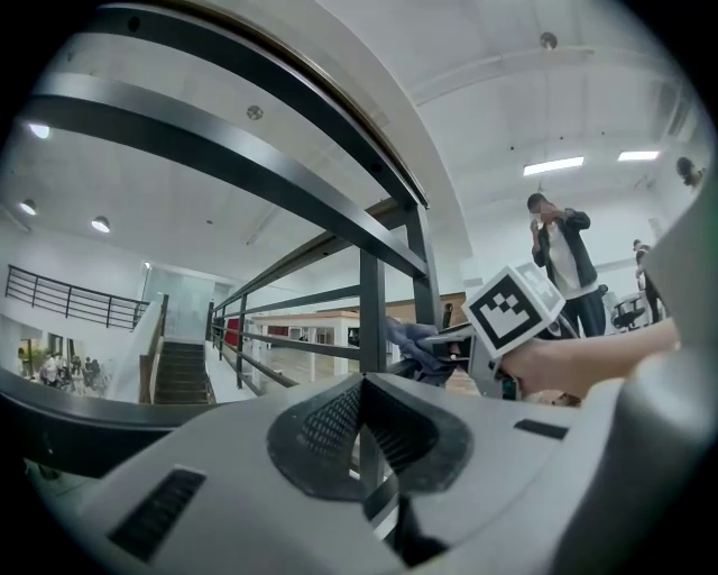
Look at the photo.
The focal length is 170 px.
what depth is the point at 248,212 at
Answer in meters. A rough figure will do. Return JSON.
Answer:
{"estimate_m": 3.92}
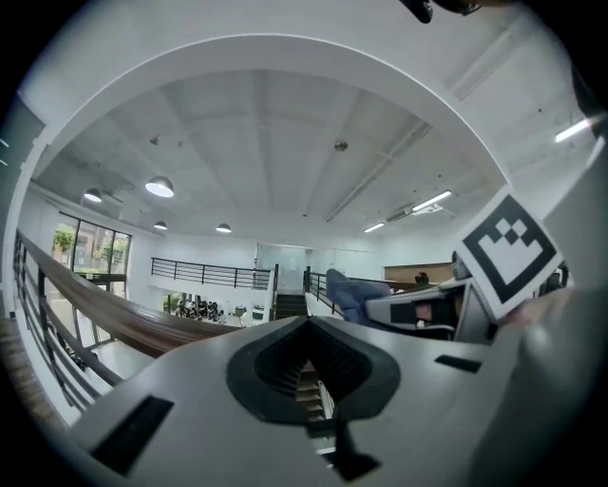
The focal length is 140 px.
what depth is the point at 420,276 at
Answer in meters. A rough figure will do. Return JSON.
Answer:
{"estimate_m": 3.68}
